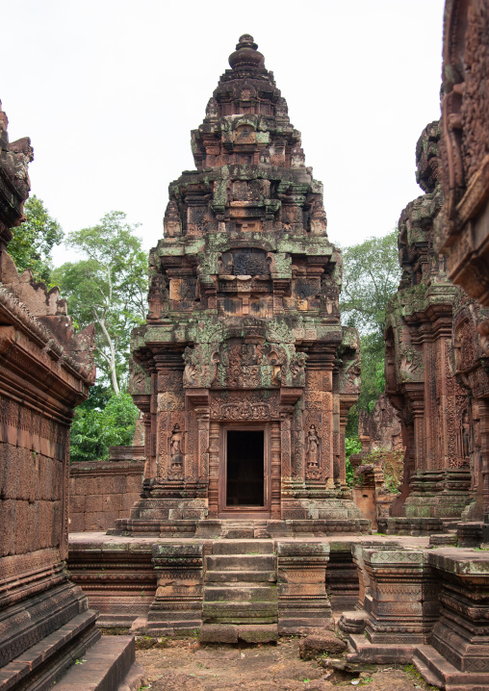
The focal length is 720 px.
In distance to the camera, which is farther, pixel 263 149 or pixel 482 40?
pixel 263 149

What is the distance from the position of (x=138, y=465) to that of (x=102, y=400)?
14.5 metres

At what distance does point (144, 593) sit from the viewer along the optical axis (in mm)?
8359

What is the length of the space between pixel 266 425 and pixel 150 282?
378 centimetres

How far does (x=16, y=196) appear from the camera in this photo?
441 cm

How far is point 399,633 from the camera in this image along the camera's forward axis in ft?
20.2

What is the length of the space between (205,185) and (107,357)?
65.5ft

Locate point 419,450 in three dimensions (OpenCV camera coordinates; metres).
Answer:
(3.27, 1.97, 13.44)

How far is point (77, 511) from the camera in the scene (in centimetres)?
1775

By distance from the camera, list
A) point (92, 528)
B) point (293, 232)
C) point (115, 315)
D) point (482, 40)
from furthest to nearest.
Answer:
point (115, 315)
point (92, 528)
point (293, 232)
point (482, 40)

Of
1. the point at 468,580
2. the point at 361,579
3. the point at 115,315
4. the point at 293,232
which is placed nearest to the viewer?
the point at 468,580

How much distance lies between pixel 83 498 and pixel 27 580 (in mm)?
14063

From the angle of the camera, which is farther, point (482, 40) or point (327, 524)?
point (327, 524)

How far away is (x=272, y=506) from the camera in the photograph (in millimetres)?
11961

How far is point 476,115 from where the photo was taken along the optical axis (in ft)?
7.93

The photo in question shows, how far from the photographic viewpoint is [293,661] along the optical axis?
669cm

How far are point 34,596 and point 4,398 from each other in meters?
1.27

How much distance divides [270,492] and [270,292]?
11.7ft

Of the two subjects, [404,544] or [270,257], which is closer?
[404,544]

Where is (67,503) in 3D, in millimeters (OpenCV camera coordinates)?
(-1363, 1222, 5535)

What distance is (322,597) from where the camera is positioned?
26.6ft

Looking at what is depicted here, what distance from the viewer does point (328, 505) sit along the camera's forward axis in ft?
38.6

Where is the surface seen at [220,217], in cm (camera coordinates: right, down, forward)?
(-44, -242, 1348)
